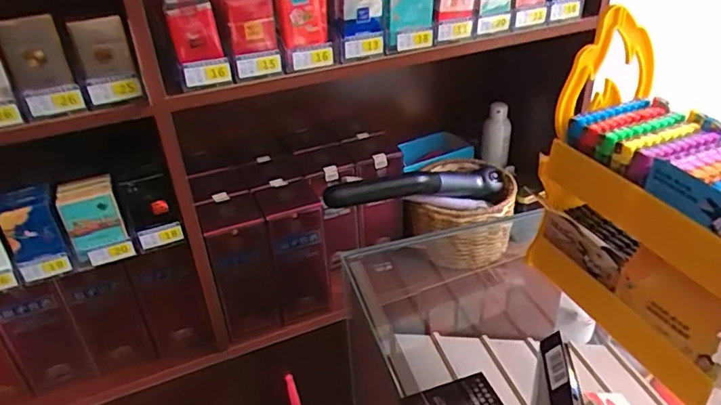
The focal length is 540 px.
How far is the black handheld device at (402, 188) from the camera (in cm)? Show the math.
Opposite edges: (324, 191), (503, 182)
Physical size ≈ 32.1 cm
Size in pixels = √((503 - 324)² + (191 - 182)²) = 179 px
Distance = focal length · physical size / size in pixels = 540 · 32.1 / 179 = 96.8 cm
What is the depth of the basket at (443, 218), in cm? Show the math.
Opposite edges: (405, 212), (514, 212)
Physical size ≈ 21.4 cm
Size in pixels = 514 - 405 = 109 px
Distance = focal length · physical size / size in pixels = 540 · 21.4 / 109 = 106.0 cm
